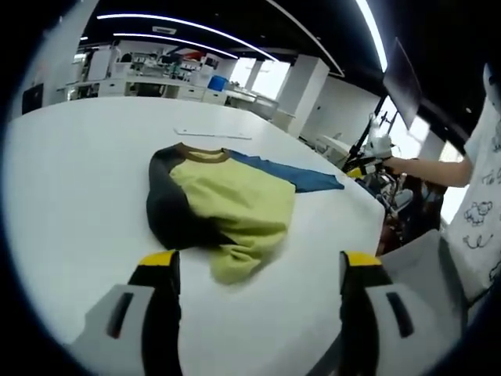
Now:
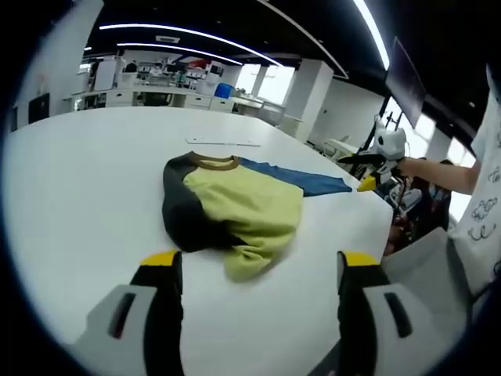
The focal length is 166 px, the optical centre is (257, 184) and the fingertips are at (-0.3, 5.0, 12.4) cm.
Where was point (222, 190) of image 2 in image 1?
[210, 184]
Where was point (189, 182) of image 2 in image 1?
[175, 174]
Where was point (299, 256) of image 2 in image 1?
[291, 257]
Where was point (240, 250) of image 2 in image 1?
[228, 250]
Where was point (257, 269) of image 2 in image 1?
[246, 271]
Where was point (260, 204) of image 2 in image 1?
[249, 200]
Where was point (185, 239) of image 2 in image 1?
[169, 236]
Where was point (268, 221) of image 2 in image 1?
[258, 218]
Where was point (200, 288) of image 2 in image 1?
[187, 290]
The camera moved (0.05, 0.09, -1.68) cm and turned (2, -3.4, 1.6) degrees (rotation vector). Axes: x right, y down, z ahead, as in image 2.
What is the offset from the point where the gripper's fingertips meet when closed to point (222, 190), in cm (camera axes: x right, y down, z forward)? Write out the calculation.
In image 1: (210, 184)
Lens distortion: small
Corrected for the turn = (210, 184) rotated by (-2, 3.4, -1.6) degrees = (221, 191)
Shift in x = 221 - 222 = -1 px, too small to triangulate
Depth by eye ≈ 23.7 cm
Right of the camera = (x - centre x) * depth / focal length = (222 - 257) * 23.7 / 166 = -5.0 cm
Down from the camera = (y - centre y) * depth / focal length = (190 - 184) * 23.7 / 166 = 0.9 cm
Offset = (right, down, depth) - fingertips = (-5.0, 0.9, 23.7) - (-0.3, 5.0, 12.4) = (-4.7, -4.1, 11.3) cm
Between the fingers? no
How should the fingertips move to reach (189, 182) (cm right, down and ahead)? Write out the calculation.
In image 1: (175, 174)
Lens distortion: small
Corrected for the turn = (175, 174) rotated by (-2, 3.4, -1.6) degrees = (187, 182)
Shift in x = 187 - 189 = -2 px, too small to triangulate
Depth by eye ≈ 30.8 cm
Right of the camera ≈ -13.6 cm
Down from the camera ≈ -0.5 cm
Offset = (right, down, depth) - fingertips = (-13.6, -0.5, 30.8) - (-0.3, 5.0, 12.4) = (-13.3, -5.5, 18.4) cm
Between the fingers? no
